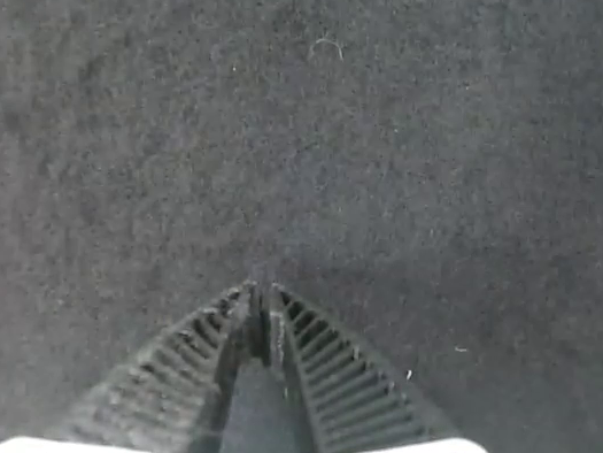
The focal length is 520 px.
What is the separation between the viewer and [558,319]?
13.8 cm

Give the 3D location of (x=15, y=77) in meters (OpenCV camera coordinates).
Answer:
(-0.077, -0.040, 0.140)

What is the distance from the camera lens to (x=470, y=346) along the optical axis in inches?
5.37

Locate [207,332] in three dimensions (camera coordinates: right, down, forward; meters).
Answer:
(-0.020, 0.022, 0.108)

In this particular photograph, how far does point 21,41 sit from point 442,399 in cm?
14.7

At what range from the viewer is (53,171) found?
0.138m

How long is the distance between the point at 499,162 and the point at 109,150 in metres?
0.104

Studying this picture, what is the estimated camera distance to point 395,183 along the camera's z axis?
14.0 centimetres

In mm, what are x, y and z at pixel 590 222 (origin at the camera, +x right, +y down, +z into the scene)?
(77, -1, 140)

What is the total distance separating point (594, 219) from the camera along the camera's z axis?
14.0 centimetres

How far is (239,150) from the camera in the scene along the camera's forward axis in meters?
0.139

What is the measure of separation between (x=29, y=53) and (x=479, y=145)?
12.4cm

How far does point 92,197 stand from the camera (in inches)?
5.43

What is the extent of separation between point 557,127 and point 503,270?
0.042 m

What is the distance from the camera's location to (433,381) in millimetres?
136

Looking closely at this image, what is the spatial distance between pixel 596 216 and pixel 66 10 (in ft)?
0.504

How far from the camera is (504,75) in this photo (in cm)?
14.3

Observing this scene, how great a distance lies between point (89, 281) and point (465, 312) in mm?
97
